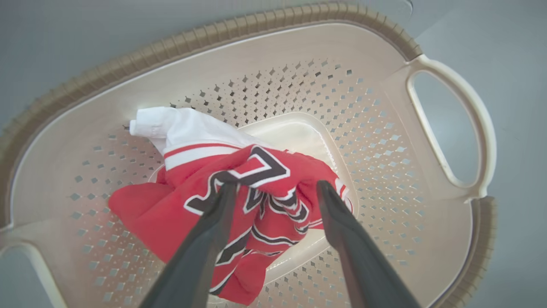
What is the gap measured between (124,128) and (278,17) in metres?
0.121

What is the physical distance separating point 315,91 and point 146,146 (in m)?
0.148

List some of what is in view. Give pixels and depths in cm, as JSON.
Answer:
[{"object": "garment", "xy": [180, 125], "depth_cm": 13.7}, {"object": "cream perforated plastic basket", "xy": [299, 46], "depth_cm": 14.1}]

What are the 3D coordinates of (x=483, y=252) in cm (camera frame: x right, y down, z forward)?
(12.8, 6.3, 12.1)

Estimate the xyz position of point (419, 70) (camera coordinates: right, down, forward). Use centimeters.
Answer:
(8.9, -4.9, 12.6)

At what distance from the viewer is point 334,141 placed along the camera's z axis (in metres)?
0.212

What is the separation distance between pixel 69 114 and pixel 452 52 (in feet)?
1.654

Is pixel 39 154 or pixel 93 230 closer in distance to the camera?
pixel 39 154

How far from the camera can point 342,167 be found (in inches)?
8.54

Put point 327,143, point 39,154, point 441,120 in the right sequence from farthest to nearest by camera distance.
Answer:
point 441,120
point 327,143
point 39,154

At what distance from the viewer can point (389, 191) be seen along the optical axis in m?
0.176

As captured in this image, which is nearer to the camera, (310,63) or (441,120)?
(310,63)

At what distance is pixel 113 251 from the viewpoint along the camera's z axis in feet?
0.536

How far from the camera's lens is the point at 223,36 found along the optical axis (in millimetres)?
117

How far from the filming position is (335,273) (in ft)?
0.642

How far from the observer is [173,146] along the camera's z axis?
132 mm

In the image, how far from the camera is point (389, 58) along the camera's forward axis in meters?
0.134

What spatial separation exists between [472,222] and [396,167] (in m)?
0.057
